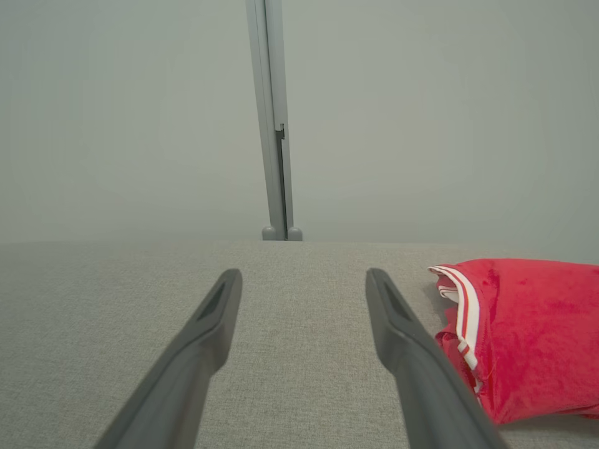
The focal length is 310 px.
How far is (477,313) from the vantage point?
0.26 metres

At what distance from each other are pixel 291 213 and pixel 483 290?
1.889ft

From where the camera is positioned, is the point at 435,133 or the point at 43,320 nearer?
the point at 43,320

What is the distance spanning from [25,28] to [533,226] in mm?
1294

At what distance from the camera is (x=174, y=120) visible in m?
0.76

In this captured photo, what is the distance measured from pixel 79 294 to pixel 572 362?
51.9 centimetres

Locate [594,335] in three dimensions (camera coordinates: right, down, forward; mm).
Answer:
(232, 87, 227)

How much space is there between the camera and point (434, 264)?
42.5 centimetres

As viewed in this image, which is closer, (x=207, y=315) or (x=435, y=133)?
(x=207, y=315)

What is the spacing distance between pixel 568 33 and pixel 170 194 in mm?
948

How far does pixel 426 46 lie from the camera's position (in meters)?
0.63

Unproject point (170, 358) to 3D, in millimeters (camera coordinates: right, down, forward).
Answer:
(-31, 32, 69)

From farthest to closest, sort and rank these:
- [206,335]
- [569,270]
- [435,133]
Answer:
[435,133]
[569,270]
[206,335]

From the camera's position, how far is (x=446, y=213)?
0.76 m

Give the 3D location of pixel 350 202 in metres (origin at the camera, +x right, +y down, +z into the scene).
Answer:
(0.127, -0.056, 0.783)

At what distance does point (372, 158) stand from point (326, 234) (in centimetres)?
23.1

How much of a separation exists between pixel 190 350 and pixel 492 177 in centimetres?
81.0

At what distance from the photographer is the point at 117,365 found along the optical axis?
0.28 metres

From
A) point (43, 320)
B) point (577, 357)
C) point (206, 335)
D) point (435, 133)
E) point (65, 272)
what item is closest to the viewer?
point (206, 335)

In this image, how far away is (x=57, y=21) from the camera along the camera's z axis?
2.265 ft

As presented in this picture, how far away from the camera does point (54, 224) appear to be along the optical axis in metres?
0.92

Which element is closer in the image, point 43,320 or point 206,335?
point 206,335

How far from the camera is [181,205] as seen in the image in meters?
0.85
